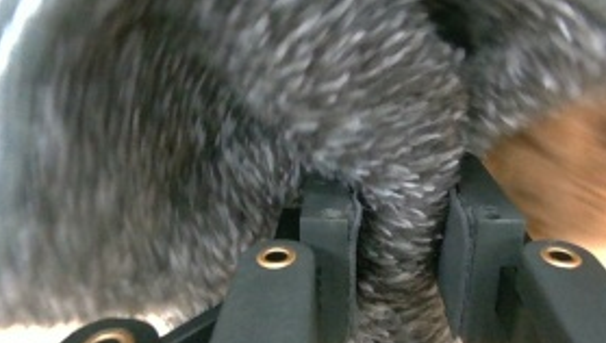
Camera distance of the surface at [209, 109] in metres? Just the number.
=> 0.090
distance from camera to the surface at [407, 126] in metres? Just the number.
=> 0.079
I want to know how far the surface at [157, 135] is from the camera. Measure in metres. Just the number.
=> 0.089
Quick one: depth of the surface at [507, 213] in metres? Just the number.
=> 0.074
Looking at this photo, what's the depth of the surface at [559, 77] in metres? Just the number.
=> 0.075
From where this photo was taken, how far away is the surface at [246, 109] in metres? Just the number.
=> 0.089
